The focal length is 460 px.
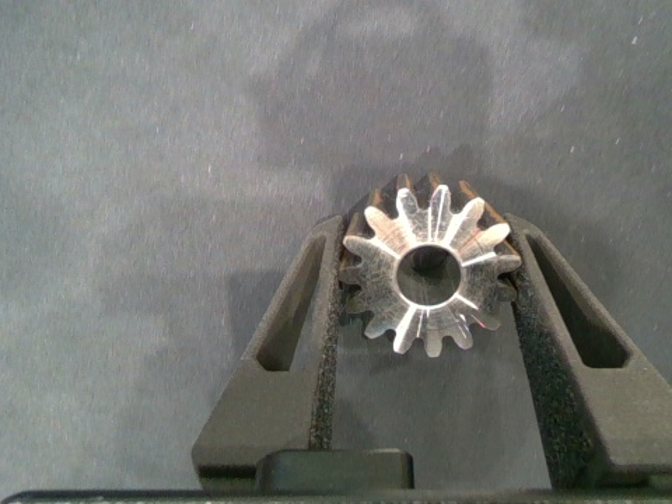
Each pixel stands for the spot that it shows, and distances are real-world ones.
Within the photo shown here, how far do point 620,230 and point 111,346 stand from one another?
0.513ft

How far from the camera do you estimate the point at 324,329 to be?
0.272 ft

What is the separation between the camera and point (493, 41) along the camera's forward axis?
0.354 feet

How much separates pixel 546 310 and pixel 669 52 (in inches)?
2.95

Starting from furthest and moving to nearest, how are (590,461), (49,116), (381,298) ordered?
1. (49,116)
2. (381,298)
3. (590,461)

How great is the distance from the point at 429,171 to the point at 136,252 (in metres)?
0.088

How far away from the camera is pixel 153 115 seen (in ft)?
0.413

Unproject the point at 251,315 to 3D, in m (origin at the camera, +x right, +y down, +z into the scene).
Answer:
(-0.025, 0.019, 0.140)

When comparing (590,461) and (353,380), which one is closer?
(590,461)

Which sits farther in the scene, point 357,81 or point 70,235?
point 70,235

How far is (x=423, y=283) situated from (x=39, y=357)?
12.8 cm

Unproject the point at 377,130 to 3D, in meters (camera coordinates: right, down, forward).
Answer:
(0.011, -0.032, 0.118)

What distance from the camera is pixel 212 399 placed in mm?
152

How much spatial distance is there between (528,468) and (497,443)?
1.5 cm

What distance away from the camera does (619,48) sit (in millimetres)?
104

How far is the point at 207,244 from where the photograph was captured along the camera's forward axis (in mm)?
135

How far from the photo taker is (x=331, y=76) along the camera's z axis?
0.381 ft

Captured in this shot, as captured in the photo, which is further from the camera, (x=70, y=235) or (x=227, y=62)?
(x=70, y=235)

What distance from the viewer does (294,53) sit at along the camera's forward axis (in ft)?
0.380

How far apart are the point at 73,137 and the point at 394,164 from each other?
0.088 meters

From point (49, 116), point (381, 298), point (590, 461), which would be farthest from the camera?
point (49, 116)

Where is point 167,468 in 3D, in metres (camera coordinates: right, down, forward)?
(-0.058, 0.075, 0.163)

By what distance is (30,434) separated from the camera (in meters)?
0.166
